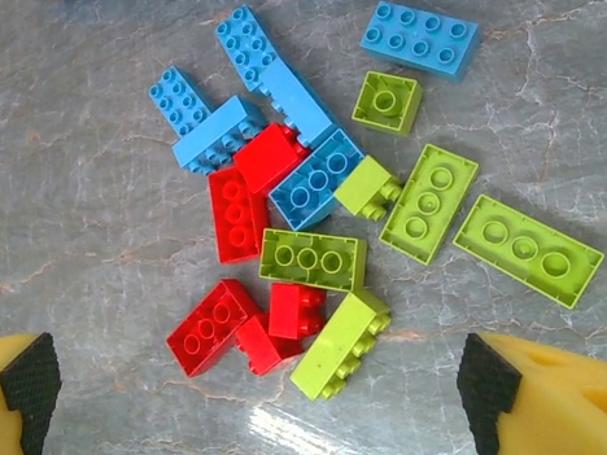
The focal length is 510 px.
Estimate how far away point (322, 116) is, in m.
0.315
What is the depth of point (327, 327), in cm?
28.9
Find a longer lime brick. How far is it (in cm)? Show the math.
Location: (361, 318)
Edges: (307, 396), (376, 297)
Apparent span = sqrt((376 - 307)^2 + (396 - 297)^2) = 121 px
True span ≈ 6.9 cm
Depth = focal length * true span / apparent span = 510 * 6.9 / 121 = 29.1 cm
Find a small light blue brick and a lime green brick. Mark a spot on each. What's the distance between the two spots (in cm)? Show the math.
Small light blue brick: pixel (419, 39), depth ≈ 30.4 cm
Lime green brick: pixel (422, 215), depth ≈ 29.6 cm
Difference in the image plane ≈ 10.5 cm
Depth difference = 30.4 - 29.6 = 0.8 cm
Total distance = sqrt(difference in the image plane^2 + depth difference^2) = sqrt(10.5^2 + 0.8^2) = 10.5 cm
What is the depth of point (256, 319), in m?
0.312
